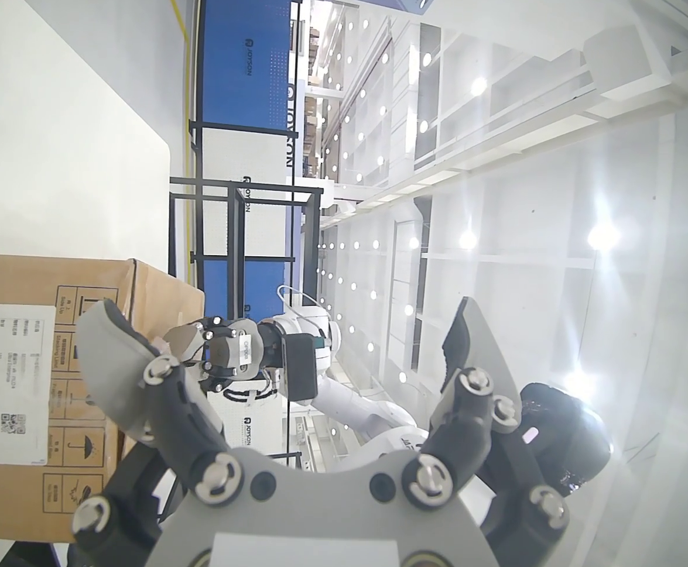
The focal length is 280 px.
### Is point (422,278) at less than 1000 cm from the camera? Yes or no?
Yes.

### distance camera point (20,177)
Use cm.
Approximately 26.0 cm.

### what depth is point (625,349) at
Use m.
Approximately 3.466 m.

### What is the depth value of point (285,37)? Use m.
Approximately 2.798 m.

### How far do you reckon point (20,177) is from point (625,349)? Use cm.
Approximately 511.0 cm.

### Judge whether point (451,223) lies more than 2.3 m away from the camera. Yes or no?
Yes.

